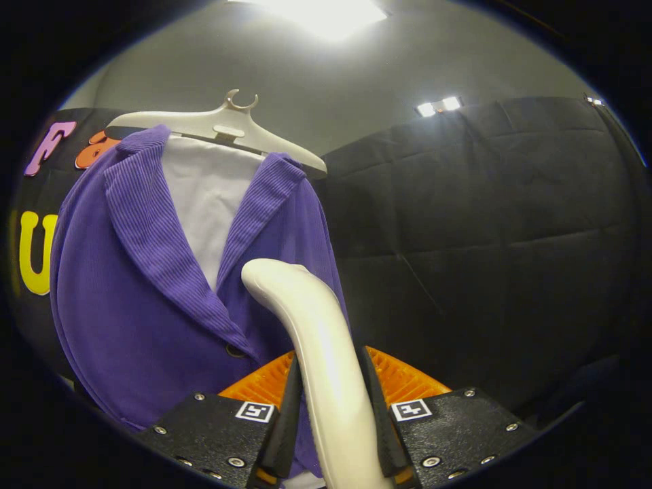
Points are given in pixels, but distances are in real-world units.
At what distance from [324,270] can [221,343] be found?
0.534ft

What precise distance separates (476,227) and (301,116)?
223.4cm

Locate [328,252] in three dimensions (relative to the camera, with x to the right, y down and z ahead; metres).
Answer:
(0.003, 0.013, 0.304)

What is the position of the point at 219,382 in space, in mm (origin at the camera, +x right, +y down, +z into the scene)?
(-94, 136, 141)

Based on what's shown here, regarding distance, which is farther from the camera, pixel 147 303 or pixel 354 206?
pixel 354 206

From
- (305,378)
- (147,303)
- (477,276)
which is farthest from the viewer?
(477,276)

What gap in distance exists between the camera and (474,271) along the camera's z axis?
47.7 centimetres

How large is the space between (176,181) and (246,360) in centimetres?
21.3

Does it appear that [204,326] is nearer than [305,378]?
No

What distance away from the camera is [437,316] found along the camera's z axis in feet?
1.717

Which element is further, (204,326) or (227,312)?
(227,312)

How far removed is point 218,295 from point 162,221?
8.9cm

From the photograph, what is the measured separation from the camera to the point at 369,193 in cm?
77.8

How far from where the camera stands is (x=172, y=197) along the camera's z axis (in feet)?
0.582

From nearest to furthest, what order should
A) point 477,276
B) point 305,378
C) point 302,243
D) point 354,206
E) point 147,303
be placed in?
point 305,378, point 147,303, point 302,243, point 477,276, point 354,206

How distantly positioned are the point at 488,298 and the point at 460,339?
0.149 metres

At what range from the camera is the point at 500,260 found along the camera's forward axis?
1.416 feet

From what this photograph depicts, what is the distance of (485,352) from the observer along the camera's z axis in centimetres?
40.5

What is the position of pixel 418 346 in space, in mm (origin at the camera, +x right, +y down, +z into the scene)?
(265, 332, 536)

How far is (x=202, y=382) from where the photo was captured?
0.432 ft

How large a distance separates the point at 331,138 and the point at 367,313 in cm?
248.2

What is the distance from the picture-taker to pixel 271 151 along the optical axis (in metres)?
0.296

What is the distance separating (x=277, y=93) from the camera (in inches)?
62.99
